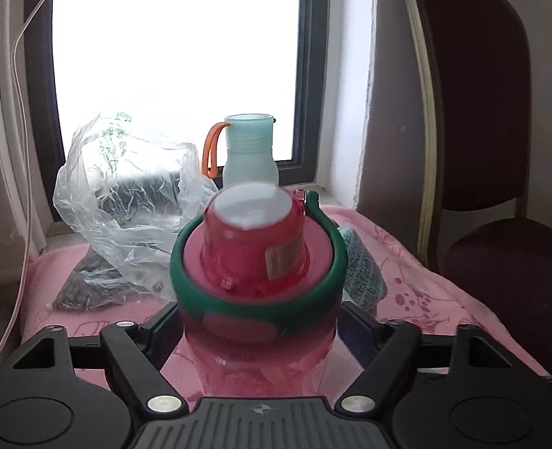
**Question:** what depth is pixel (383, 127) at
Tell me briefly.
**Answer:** Depth: 486 mm.

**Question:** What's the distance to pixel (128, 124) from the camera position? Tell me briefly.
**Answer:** That's 270 mm.

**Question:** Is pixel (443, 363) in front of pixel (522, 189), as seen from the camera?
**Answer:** Yes.

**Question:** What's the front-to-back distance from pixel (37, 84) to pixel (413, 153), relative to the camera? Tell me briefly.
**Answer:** I'd say 167 mm.

